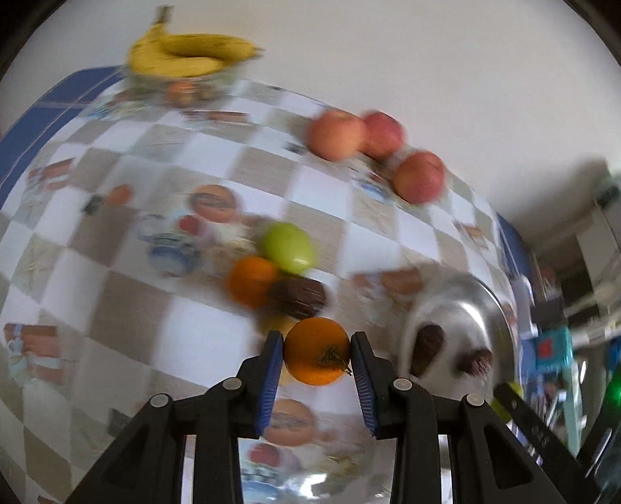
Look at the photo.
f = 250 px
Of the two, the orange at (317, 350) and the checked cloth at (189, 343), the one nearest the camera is the orange.
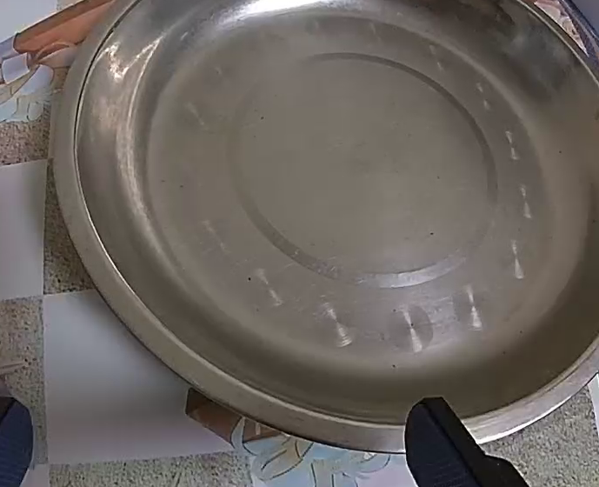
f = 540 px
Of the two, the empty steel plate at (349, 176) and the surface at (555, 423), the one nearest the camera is the surface at (555, 423).
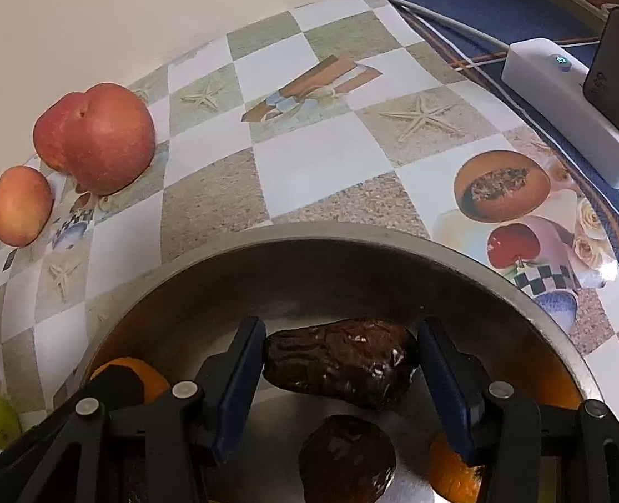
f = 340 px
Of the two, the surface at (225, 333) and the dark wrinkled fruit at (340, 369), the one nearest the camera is the dark wrinkled fruit at (340, 369).
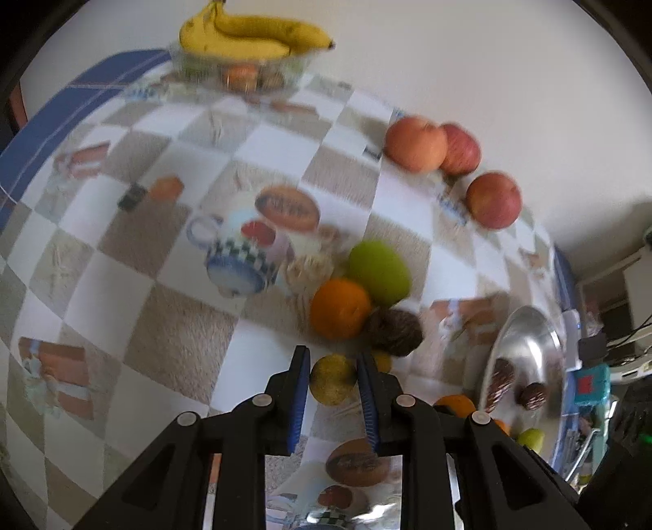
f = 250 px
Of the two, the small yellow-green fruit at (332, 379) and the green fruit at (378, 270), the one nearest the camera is the small yellow-green fruit.
